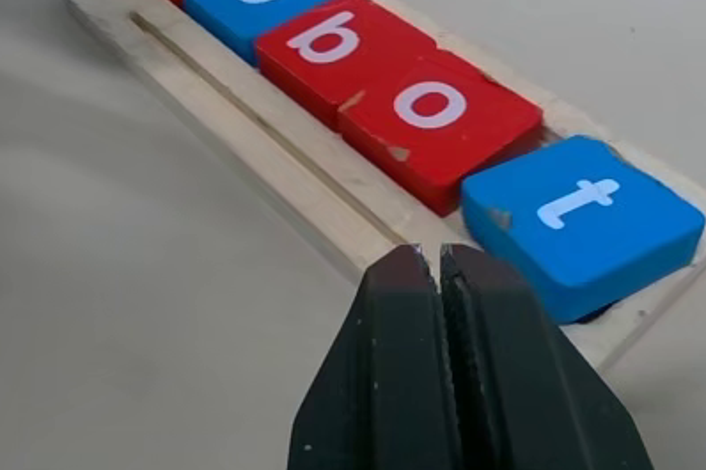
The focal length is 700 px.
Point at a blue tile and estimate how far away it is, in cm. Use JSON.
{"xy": [589, 227], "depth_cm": 11.8}
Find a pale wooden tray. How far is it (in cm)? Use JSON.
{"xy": [325, 187], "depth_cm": 14.1}
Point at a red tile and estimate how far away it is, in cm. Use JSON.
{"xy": [348, 45], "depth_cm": 15.7}
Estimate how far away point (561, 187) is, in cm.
12.5
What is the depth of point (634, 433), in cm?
6.6
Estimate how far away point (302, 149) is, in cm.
14.5
